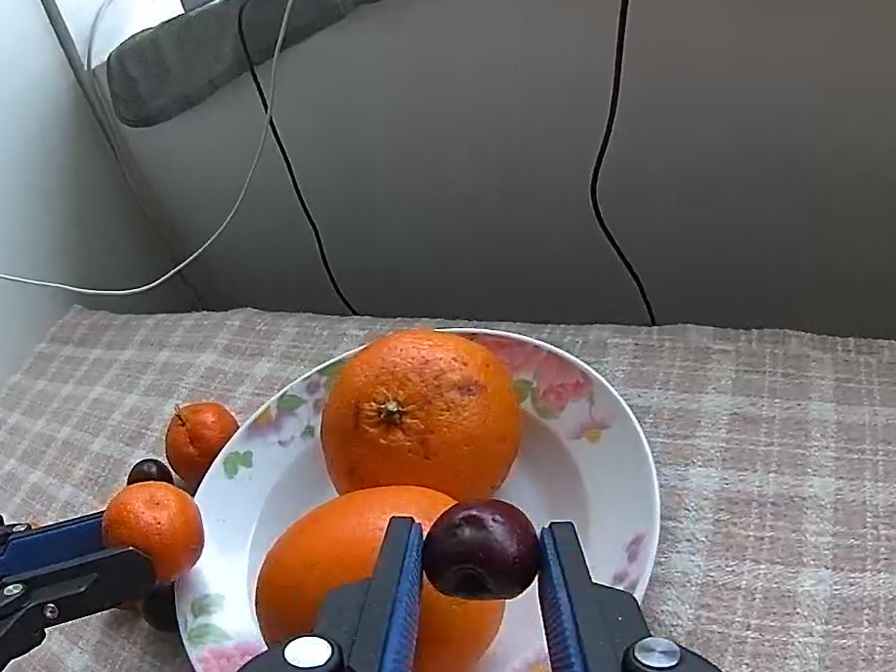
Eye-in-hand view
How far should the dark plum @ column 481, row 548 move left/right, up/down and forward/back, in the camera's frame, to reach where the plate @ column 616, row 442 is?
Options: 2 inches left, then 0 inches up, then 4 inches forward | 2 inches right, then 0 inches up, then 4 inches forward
2 inches right, then 0 inches up, then 4 inches forward
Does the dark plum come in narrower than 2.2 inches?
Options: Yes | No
Yes
